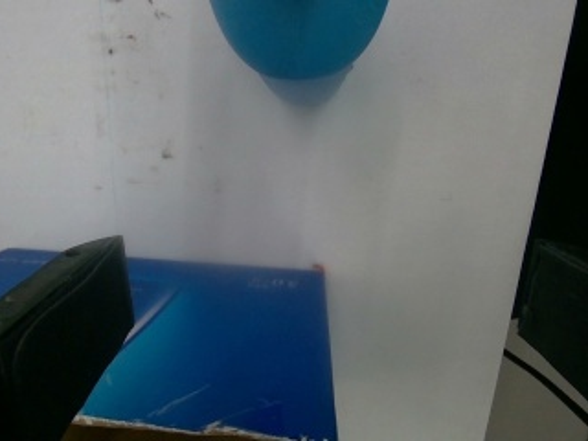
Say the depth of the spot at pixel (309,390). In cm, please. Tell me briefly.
The z-distance from the camera to the spot at pixel (309,390) is 16.7 cm.
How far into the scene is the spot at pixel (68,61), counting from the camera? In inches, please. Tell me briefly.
The z-distance from the camera to the spot at pixel (68,61) is 10.4 in.
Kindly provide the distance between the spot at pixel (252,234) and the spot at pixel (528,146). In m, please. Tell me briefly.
Between the spot at pixel (252,234) and the spot at pixel (528,146), the distance is 0.197 m.
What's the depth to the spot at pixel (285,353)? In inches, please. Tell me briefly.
The spot at pixel (285,353) sits 7.5 in from the camera.
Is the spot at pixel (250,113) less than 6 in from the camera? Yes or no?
no
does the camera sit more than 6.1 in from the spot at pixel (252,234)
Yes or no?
yes
